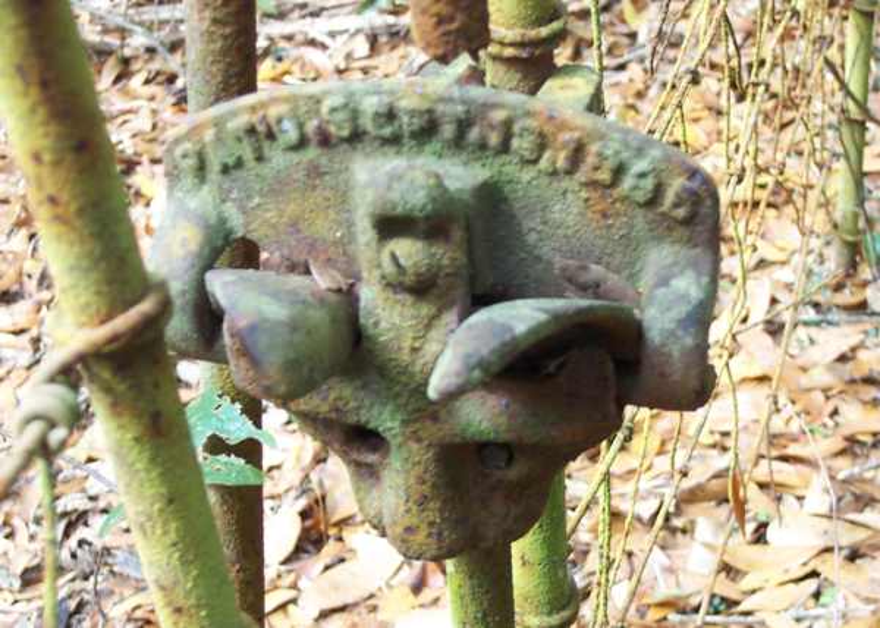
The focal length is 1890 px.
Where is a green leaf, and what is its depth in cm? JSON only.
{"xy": [222, 421], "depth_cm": 58.4}
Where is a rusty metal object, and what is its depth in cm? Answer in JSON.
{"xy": [440, 266], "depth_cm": 44.5}
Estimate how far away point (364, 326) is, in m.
0.454
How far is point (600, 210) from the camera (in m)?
0.456
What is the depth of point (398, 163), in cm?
44.8
